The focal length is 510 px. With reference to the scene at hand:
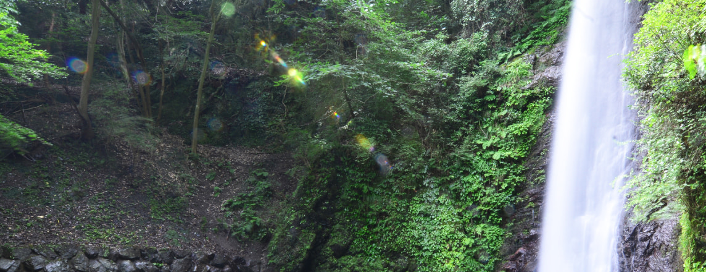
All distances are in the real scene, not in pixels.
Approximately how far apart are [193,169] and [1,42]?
15.4ft

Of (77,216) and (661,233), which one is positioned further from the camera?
(77,216)

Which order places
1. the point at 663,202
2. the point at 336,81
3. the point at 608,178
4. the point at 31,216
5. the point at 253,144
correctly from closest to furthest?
the point at 663,202
the point at 608,178
the point at 31,216
the point at 336,81
the point at 253,144

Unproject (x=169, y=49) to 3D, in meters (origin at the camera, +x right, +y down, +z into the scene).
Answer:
(-4.92, -2.38, 15.52)

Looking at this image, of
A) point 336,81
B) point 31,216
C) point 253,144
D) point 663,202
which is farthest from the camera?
point 253,144

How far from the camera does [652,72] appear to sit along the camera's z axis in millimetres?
6170

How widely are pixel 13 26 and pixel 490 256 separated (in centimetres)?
962

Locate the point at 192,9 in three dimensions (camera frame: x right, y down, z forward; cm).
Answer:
(-452, -370, 1631)

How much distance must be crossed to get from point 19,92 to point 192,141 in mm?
4006

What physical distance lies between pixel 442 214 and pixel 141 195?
22.3ft

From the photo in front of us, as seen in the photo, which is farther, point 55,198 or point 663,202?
point 55,198

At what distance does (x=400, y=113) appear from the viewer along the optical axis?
1251cm

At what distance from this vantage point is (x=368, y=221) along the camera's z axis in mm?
11171

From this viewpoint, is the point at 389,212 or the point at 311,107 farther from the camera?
the point at 311,107

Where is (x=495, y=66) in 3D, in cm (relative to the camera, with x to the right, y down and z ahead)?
(361, -174, 1244)

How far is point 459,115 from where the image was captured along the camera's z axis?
12072mm

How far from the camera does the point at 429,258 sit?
10.2 m

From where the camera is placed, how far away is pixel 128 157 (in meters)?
13.4

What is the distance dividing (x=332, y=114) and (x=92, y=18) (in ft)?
18.8

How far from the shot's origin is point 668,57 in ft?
19.6

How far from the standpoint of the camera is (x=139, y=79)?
50.4 ft

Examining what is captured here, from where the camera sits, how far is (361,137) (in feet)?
39.8

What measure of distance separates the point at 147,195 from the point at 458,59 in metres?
7.97
